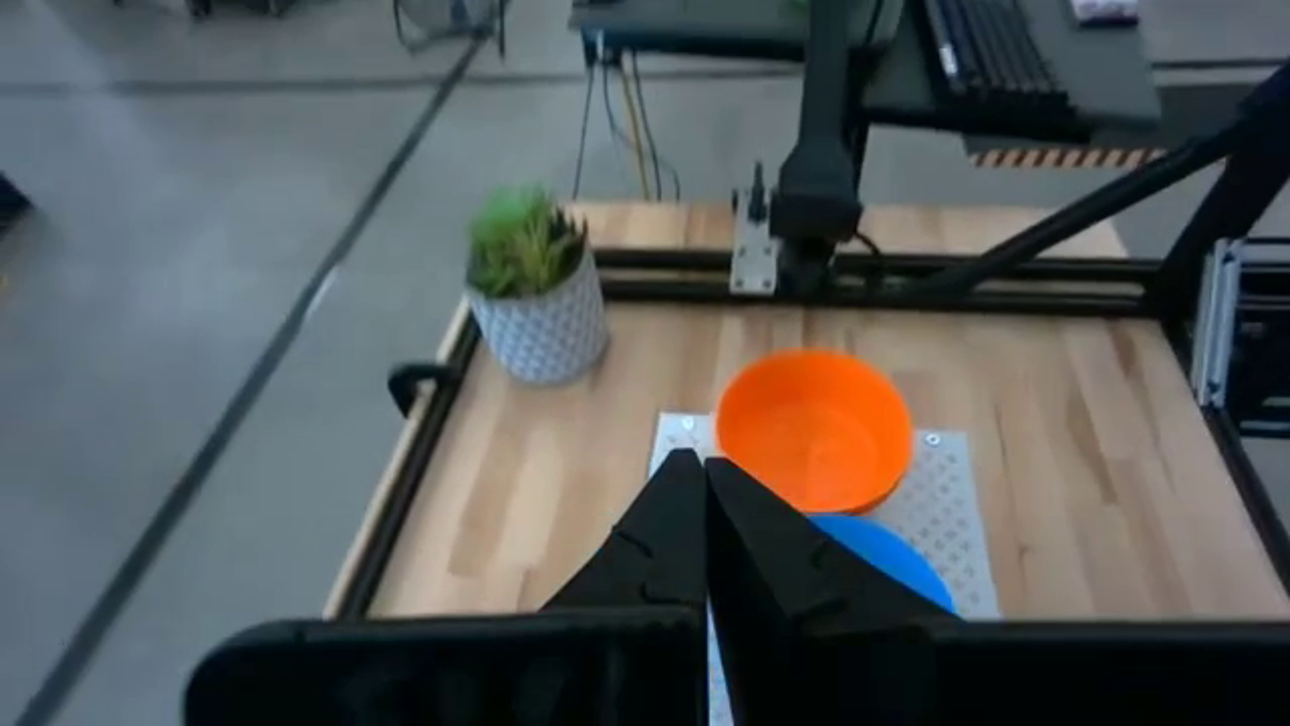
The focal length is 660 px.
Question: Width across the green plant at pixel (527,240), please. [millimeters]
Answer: Around 106mm across.

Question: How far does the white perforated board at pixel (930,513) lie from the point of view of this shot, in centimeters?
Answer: Maybe 41.9cm.

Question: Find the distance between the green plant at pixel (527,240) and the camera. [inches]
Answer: It's roughly 23.2in from the lens.

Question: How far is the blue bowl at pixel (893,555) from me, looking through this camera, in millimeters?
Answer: Its depth is about 344mm.

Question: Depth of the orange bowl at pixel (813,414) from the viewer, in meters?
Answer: The depth is 0.455m.

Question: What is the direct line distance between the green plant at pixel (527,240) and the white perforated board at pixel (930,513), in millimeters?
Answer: I'd say 396mm.

